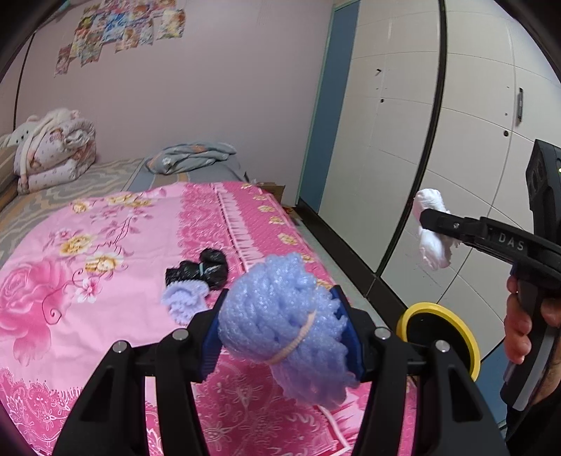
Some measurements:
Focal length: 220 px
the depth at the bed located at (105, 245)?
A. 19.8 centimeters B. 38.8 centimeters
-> B
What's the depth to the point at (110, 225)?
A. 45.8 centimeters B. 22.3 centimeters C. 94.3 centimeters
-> A
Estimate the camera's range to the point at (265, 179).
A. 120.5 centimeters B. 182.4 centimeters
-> B
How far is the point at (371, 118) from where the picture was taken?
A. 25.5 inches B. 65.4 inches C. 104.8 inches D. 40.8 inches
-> D
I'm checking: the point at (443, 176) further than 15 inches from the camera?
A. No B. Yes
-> B
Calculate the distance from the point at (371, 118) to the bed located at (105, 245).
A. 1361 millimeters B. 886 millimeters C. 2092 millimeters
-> A
